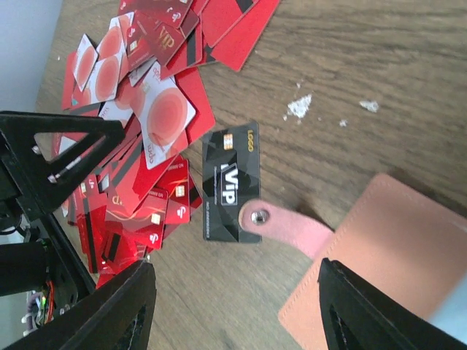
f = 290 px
Packing a shelf left to right in the order shown in the photo, does the red credit card seen at (174, 181) go in before or after the pink-white card seen at (86, 55)?
After.
Suppose the red credit card seen at (174, 181) gets towed away from the pink-white card seen at (86, 55). Which side of the red credit card seen at (174, 181) is at the back, left or right?
Left.
Sorting by position in the frame with the highest in the image listed first, which of the pink-white card seen at (86, 55) or the red credit card seen at (174, 181) comes first?
The pink-white card.
Calling sorted(objects, key=lambda o: o.y) on pixel coordinates with y pointing down, which is last, the pink-white card seen at (86, 55) or the red credit card seen at (174, 181)?
The red credit card.
